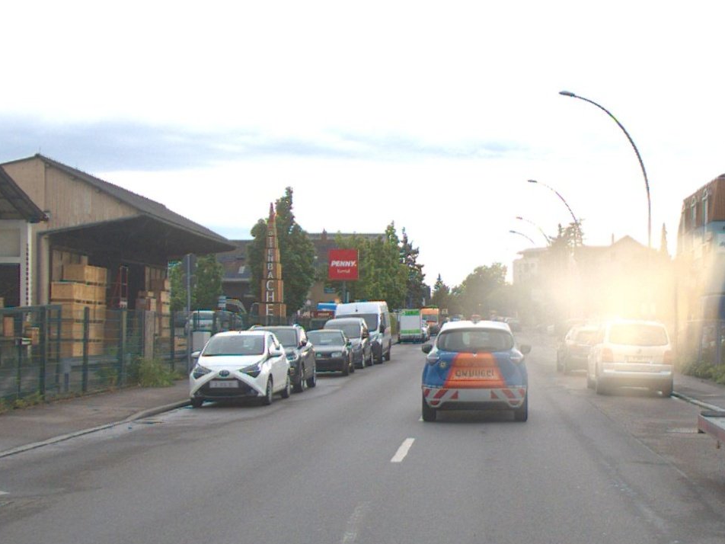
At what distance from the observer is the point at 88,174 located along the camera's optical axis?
5332 cm

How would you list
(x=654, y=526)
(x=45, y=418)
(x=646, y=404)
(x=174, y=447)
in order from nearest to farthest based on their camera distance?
1. (x=654, y=526)
2. (x=174, y=447)
3. (x=45, y=418)
4. (x=646, y=404)

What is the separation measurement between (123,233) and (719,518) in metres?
44.8

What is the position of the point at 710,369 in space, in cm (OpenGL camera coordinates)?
(963, -256, -3320)

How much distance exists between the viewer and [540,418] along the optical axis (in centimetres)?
1984

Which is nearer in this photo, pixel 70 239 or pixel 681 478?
pixel 681 478

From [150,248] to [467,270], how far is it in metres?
44.0

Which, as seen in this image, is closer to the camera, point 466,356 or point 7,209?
point 466,356

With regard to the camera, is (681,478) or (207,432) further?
(207,432)

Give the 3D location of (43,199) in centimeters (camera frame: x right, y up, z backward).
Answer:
(-1194, 257, -4808)

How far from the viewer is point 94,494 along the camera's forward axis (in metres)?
12.0

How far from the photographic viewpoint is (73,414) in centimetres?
2180

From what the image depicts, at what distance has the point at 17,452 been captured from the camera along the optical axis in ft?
54.6

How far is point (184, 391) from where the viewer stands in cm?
2871

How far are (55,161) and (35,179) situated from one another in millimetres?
1637

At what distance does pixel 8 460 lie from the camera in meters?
16.0

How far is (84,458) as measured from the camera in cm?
1547

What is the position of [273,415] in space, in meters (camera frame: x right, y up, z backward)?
(-1.55, -2.41, -21.93)

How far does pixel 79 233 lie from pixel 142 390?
991 inches

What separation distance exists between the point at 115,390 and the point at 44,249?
2131cm

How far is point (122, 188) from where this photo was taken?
58.0 metres

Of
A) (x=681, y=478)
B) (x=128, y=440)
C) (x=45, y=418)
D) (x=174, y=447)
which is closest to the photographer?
(x=681, y=478)

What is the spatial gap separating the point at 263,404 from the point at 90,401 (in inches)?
133
